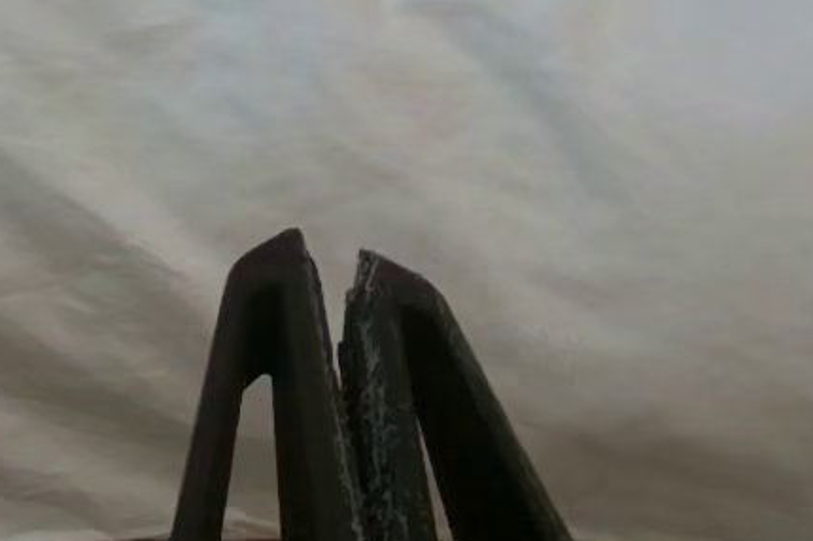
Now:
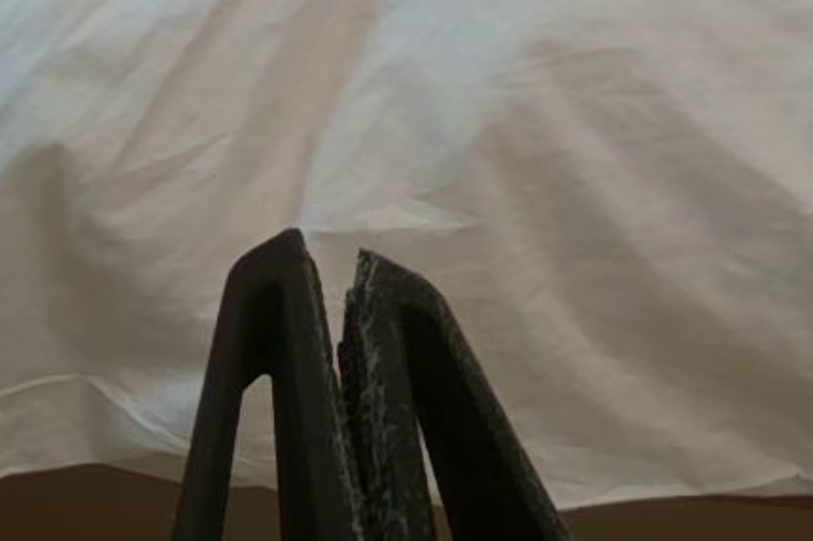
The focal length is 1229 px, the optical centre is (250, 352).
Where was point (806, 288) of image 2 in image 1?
[149, 325]
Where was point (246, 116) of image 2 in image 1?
out of view
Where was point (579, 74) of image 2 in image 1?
out of view
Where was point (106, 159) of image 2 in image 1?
out of view
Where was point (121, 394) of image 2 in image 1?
out of view
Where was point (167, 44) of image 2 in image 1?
out of view
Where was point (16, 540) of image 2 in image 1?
out of view
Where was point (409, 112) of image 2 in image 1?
out of view
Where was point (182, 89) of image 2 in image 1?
out of view
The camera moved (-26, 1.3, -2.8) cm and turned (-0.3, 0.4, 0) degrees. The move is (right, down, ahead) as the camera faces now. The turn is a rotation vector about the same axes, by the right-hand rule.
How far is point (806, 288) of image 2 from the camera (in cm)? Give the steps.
Same point in image 1: (149, 325)
Lens distortion: small
With the camera's turn undone = (149, 325) rotated by (0.3, -0.4, 0) degrees = (140, 319)
Parallax in x = 140 - 806 = -666 px
Pixels from centre = 140 - 250 = -110 px
Depth = (focal length * move right - pixels from centre * move ahead) / parallax = (1229 * (-26) - (-110) * (-2.8)) / (-666) = (-31954 - 308) / (-666) = -32262 / (-666) = 48.4 cm
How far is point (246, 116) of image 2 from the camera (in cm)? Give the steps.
Same point in image 1: out of view, so can't triangulate
Estimated depth ~ 47.0 cm
